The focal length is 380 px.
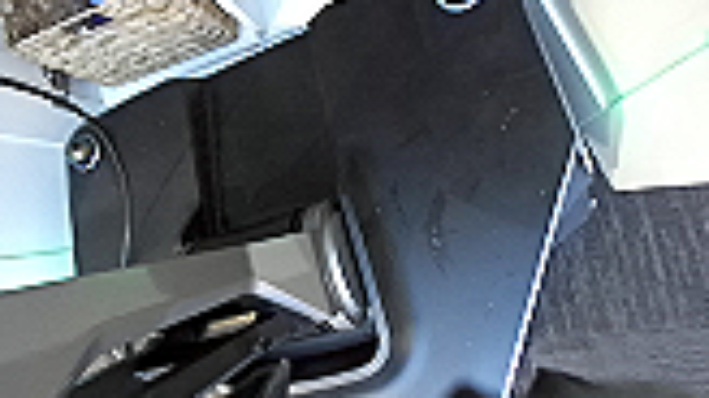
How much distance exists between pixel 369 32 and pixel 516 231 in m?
0.272

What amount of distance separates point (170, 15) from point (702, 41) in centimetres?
62.7

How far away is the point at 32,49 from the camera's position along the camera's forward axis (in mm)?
569

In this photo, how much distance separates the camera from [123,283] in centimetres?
15.9

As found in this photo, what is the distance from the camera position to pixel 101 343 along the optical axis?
14.4 centimetres

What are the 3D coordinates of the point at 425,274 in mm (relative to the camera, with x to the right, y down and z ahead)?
(72, 76, 382)

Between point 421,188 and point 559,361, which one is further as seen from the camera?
point 559,361

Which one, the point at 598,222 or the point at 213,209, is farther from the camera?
the point at 598,222

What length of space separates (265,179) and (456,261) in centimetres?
25.2

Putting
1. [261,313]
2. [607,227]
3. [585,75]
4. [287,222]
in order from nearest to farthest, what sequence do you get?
1. [261,313]
2. [287,222]
3. [585,75]
4. [607,227]

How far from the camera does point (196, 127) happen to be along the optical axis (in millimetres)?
502

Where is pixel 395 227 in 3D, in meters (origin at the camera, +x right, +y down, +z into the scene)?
(0.043, 0.029, 0.396)

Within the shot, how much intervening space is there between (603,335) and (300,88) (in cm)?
59.0

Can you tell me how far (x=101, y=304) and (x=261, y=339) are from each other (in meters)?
0.124

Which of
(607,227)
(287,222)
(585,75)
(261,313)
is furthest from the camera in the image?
(607,227)

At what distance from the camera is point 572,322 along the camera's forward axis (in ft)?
1.987

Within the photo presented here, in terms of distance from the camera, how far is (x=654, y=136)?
15.33 inches

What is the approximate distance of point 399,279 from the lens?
0.388m

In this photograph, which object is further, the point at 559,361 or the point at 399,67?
the point at 559,361

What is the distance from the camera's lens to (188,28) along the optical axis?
606 mm

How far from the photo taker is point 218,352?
21.2 centimetres

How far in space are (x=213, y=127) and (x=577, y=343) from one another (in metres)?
0.645

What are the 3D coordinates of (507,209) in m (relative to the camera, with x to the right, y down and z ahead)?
(0.148, 0.010, 0.369)
